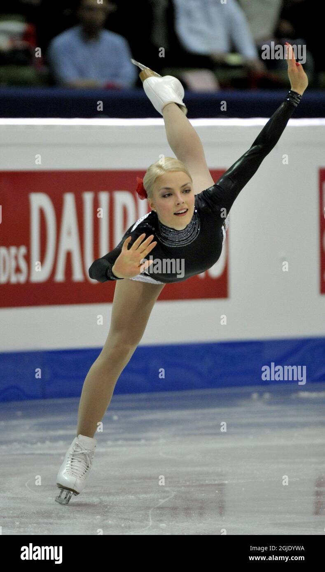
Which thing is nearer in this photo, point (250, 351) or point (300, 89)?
point (300, 89)

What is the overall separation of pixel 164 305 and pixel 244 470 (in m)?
3.51

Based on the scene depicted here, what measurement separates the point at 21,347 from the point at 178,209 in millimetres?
4426

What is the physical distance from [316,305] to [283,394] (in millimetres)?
943

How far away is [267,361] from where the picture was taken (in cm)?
1208

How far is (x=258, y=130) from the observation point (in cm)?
1193

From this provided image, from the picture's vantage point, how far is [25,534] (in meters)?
6.28

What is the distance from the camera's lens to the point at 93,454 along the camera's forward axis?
7.26 m

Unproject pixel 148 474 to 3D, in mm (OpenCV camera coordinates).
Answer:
(-68, 888, 8078)

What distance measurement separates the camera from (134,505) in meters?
7.09

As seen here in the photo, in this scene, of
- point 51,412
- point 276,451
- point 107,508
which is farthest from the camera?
point 51,412

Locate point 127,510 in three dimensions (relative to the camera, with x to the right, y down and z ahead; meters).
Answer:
(-0.14, 0.91, 6.95)

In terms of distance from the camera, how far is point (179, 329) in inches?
459

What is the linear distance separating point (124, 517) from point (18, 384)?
14.5 feet

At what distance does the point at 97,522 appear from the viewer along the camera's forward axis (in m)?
6.63

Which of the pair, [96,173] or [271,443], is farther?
[96,173]

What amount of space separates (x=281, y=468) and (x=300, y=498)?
1.00 metres

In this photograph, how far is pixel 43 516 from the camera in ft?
22.2

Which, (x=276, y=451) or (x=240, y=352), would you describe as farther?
(x=240, y=352)

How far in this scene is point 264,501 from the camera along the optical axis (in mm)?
7180

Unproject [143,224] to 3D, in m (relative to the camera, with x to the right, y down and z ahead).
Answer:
(-0.08, -0.25, 6.91)

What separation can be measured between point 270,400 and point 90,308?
4.38 feet

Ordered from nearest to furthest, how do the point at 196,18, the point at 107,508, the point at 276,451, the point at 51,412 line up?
1. the point at 107,508
2. the point at 276,451
3. the point at 51,412
4. the point at 196,18
